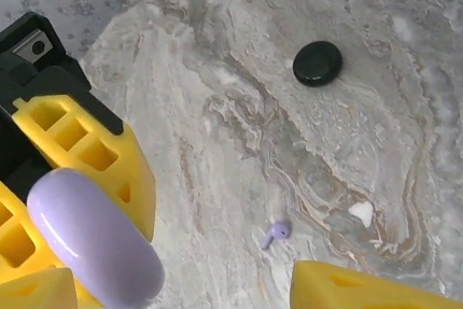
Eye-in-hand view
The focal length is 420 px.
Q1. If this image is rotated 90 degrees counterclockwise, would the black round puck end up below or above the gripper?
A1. Above

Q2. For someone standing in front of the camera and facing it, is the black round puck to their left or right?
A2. Left

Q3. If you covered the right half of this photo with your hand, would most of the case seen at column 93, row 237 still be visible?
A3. Yes

